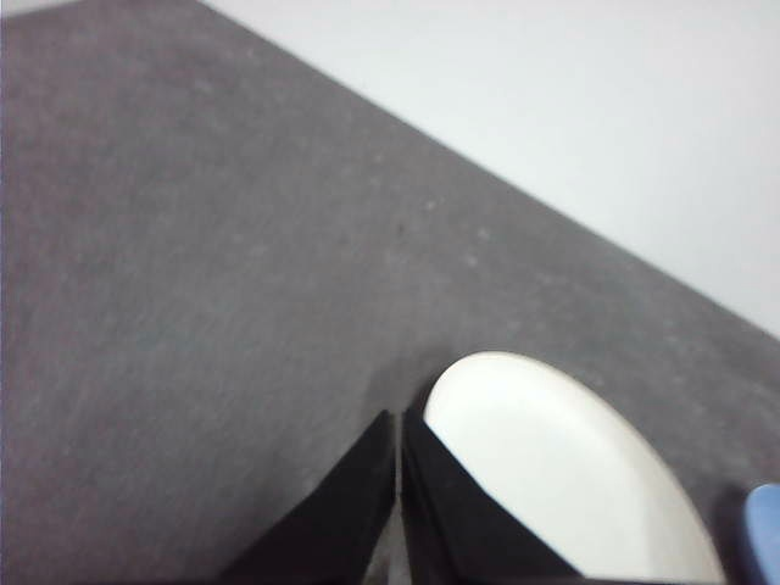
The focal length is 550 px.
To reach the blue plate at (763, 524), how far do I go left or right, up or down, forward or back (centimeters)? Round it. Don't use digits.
right by twenty-seven centimetres, then down by twenty-four centimetres, then forward by twenty-two centimetres
